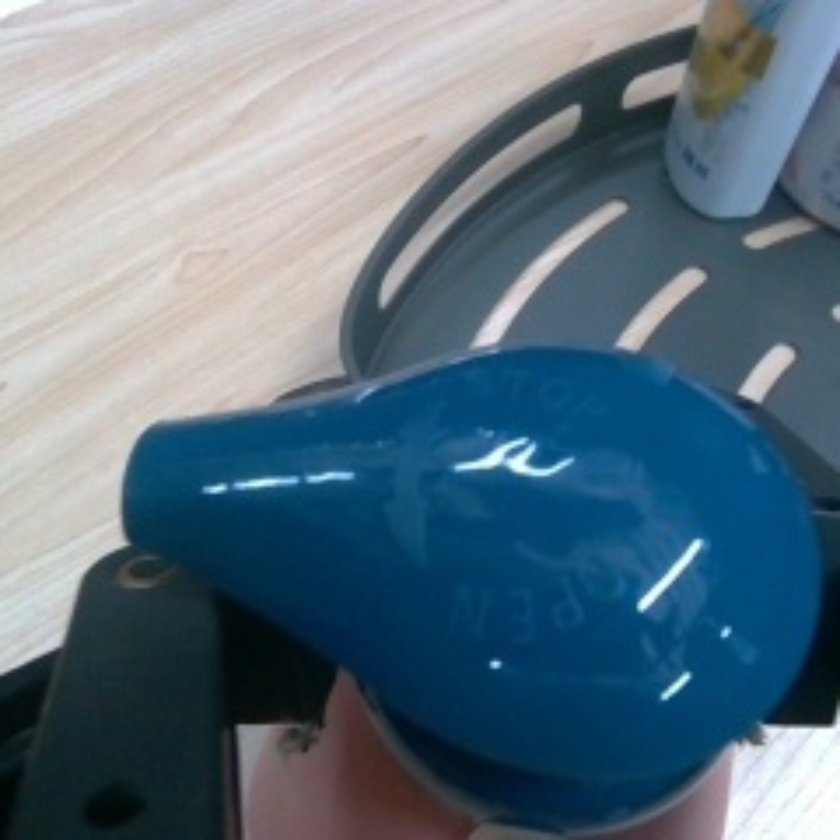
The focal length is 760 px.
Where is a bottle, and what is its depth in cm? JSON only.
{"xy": [768, 43], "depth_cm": 21.9}
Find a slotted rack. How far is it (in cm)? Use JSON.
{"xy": [547, 250], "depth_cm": 26.6}
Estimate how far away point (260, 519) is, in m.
0.07
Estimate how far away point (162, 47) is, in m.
0.33
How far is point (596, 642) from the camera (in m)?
0.06
